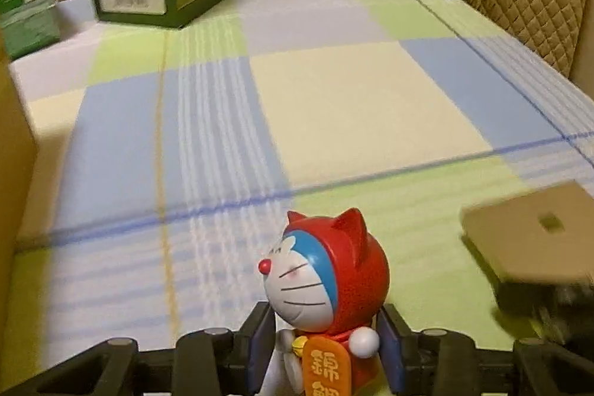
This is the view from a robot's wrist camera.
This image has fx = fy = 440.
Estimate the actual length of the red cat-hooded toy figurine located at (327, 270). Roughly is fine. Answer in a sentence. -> The estimate for the length of the red cat-hooded toy figurine located at (327, 270) is 0.06 m.
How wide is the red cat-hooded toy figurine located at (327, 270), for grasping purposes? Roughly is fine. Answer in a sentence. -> The red cat-hooded toy figurine located at (327, 270) has a width of 0.03 m.
